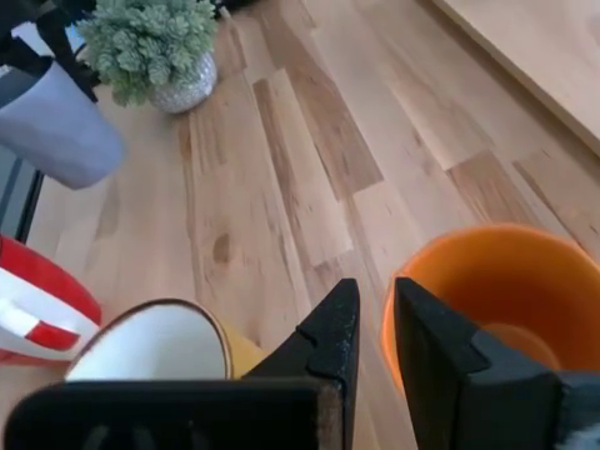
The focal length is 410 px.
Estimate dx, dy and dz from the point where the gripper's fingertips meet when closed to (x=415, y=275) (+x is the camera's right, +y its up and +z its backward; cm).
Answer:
(3.0, -0.4, -6.7)

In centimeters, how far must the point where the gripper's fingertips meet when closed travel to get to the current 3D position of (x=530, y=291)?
11.9

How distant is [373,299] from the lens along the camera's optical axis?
27.9cm

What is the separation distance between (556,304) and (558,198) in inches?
4.52

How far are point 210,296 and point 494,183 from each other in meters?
0.240

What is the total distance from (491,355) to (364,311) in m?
0.218

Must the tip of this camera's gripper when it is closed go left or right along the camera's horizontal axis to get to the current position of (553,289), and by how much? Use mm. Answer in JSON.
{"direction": "right", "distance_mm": 92}

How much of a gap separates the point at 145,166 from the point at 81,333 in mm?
210

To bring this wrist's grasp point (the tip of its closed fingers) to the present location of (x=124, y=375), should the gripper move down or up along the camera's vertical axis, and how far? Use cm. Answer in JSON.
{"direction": "down", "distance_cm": 5.5}

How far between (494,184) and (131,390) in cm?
29.7

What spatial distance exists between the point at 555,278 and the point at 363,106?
10.66 inches

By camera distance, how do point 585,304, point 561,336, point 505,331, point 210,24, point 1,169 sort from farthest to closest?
point 1,169 > point 210,24 > point 505,331 > point 561,336 > point 585,304

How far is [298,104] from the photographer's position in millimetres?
435

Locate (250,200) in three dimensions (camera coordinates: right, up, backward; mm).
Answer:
(-45, 23, -385)

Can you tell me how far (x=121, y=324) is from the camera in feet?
0.652

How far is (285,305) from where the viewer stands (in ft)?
1.004

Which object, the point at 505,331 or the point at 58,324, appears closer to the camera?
the point at 505,331

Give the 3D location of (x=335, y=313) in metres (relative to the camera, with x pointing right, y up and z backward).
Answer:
(0.007, -0.018, -0.082)

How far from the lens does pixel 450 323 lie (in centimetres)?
7.6

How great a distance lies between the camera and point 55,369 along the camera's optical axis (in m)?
0.372

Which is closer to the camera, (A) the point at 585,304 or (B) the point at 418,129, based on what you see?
(A) the point at 585,304

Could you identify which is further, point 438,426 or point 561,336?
point 561,336

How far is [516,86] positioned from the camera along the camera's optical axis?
32.4 centimetres

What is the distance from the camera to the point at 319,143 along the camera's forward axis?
15.27 inches

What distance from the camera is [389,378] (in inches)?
9.67

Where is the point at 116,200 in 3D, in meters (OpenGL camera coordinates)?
(-0.204, 0.027, -0.478)

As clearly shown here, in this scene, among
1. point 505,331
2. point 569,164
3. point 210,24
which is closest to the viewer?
point 505,331
